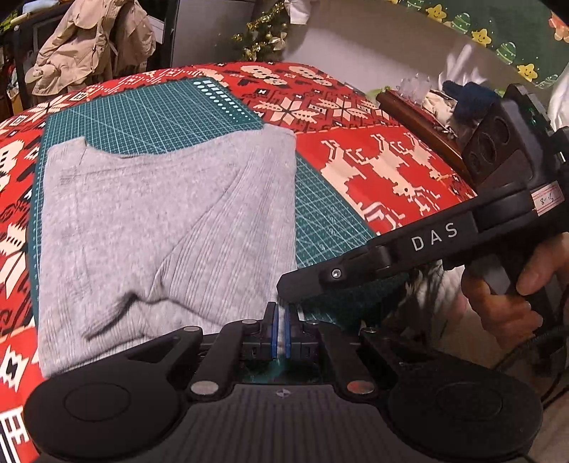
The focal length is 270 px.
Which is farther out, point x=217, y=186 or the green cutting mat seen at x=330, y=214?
The green cutting mat seen at x=330, y=214.
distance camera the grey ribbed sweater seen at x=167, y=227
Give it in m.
~0.166 m.
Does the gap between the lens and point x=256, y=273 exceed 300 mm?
No.
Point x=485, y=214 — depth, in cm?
~9.5 cm.
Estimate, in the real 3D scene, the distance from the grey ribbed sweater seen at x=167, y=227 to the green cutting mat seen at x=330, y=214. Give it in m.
~0.147 m.
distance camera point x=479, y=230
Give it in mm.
~98 mm.
